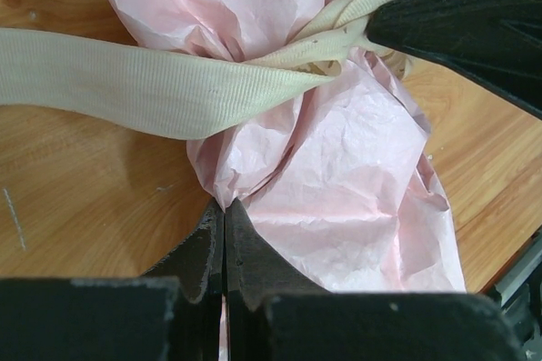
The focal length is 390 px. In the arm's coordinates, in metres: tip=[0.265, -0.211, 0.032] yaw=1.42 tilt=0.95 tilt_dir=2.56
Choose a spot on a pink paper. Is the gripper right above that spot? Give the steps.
Pink paper: at (322, 164)
Where the gripper would land: (196, 197)
Offset right in the image ≈ 0.024 m
Offset up in the image ≈ 0.018 m
Image right, in the arm's axes = (cos(yaw), sin(yaw)) = (cos(1.42), sin(1.42)) = (0.150, 0.989)
Image up, in the arm's axes = (-sin(yaw), cos(yaw)) = (-0.989, 0.150)
Move = offset right * image right + offset up * image up = 0.024 * (0.150, 0.989) + 0.018 * (-0.989, 0.150) = (-0.014, 0.026) m
New position = tip + move = (0.265, -0.211) + (-0.014, 0.026) = (0.251, -0.185) m
Distance to move = sqrt((-0.014)^2 + 0.026^2) = 0.030 m
Lined up (within 0.02 m)? 0.030 >= 0.02, so no
